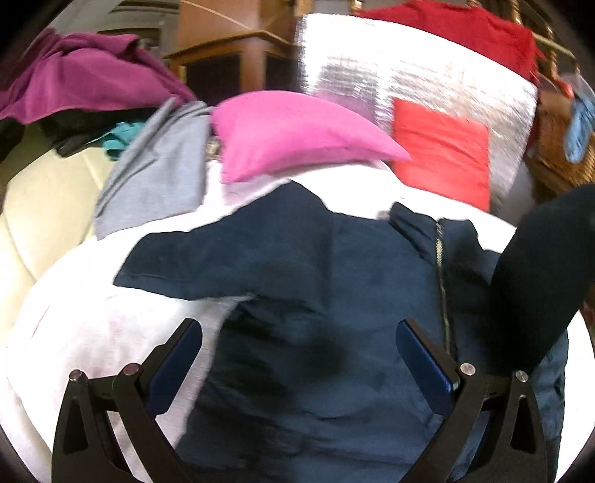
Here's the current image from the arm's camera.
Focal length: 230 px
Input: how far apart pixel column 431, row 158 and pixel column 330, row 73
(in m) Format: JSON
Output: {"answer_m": 0.507}
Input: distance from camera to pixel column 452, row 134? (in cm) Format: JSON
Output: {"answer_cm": 58.0}
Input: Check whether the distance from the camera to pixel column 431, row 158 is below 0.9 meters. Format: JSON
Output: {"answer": true}
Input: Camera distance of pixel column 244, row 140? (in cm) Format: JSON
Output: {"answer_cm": 35.0}
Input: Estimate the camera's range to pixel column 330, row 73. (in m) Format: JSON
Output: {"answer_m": 0.677}
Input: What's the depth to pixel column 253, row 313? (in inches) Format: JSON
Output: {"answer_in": 8.6}
